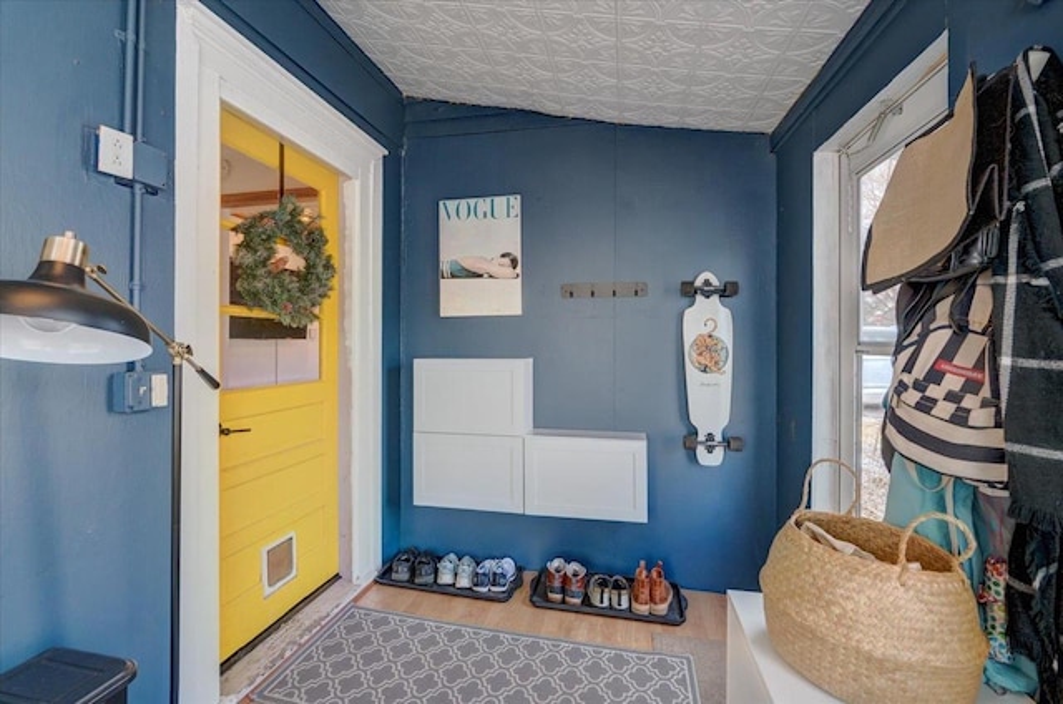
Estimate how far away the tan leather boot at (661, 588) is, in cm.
202.9
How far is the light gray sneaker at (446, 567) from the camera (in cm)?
224.8
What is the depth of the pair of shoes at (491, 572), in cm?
219.5
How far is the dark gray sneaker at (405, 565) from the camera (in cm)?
227.3
